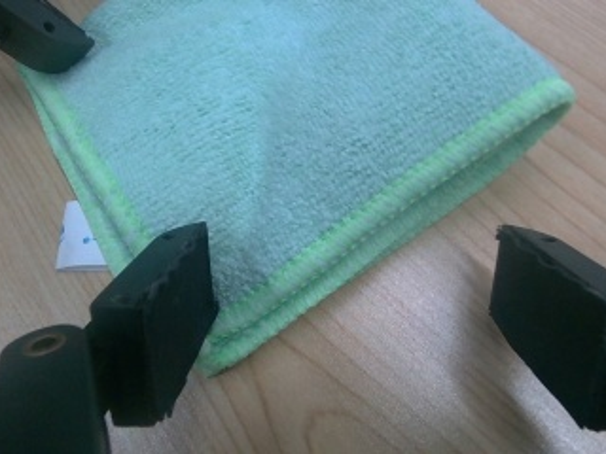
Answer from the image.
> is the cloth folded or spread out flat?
It's folded over, with the layers stacked at the edge.
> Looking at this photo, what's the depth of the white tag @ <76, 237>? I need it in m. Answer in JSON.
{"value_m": 0.123}
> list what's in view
A green cloth with a white tag, a wood-grain surface and black gripper parts.
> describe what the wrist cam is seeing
A folded light green cloth with a small white tag lies on a wood-grain surface, with dark gripper fingers around the edges of the view.
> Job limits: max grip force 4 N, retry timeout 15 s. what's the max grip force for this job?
4 N
